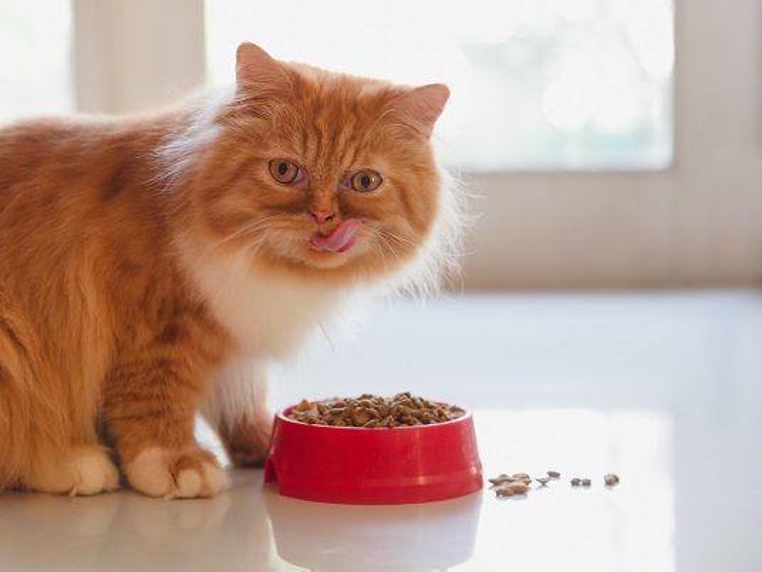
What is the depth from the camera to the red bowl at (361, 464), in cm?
144.8
